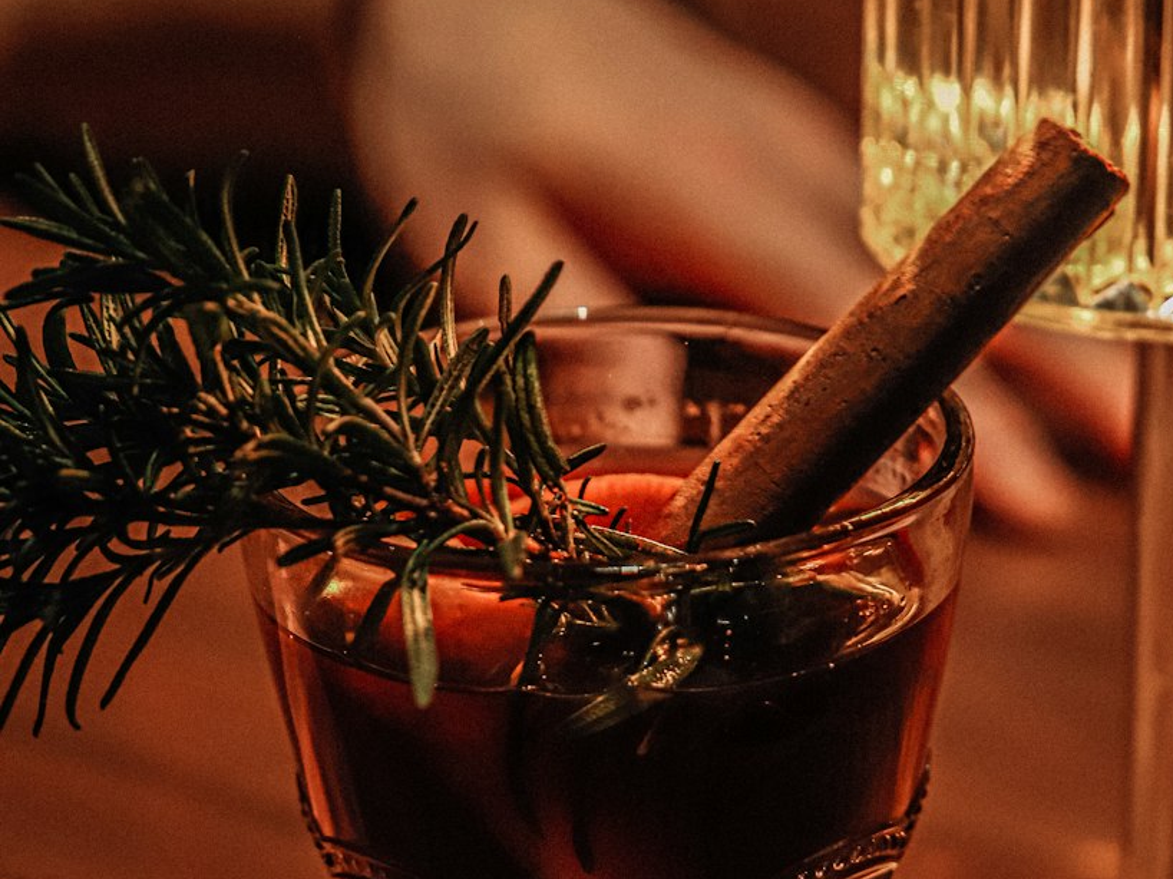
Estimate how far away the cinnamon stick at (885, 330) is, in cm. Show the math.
Edge pixels: (699, 548), (1095, 152)
Physical size ~ 6.9 cm
Size in the image = sqrt((1095 - 699)**2 + (548 - 152)**2) = 560 px
Focal length ~ 5180 px
Depth = focal length * physical size / size in the image = 5180 * 6.9 / 560 = 63.8 cm
